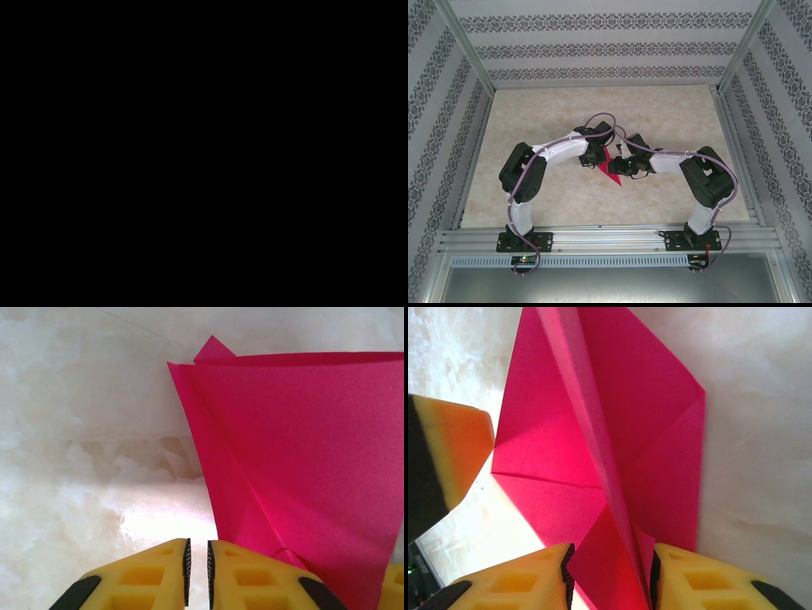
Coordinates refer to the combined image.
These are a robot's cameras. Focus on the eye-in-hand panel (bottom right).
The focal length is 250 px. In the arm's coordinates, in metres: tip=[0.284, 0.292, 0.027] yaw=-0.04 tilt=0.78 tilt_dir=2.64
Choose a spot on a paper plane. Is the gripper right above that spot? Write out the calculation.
Paper plane: pixel (616, 433)
Where the gripper would land: (612, 555)
Offset right in the image ≈ -0.006 m
Offset up in the image ≈ 0.046 m
Image right, in the arm's axes = (cos(yaw), sin(yaw)) = (cos(-0.04), sin(-0.04)) = (0.999, -0.040)
Image up, in the arm's axes = (-sin(yaw), cos(yaw)) = (0.040, 0.999)
Move = offset right · image right + offset up · image up = -0.006 · (0.999, -0.040) + 0.046 · (0.040, 0.999) = (-0.004, 0.046) m
Target = tip + move = (0.284, 0.292) + (-0.004, 0.046) = (0.280, 0.338) m
Length of the move = √((-0.004)² + 0.046²) = 0.046 m
Lined up (within 0.02 m)? 0.046 ≥ 0.02, so no
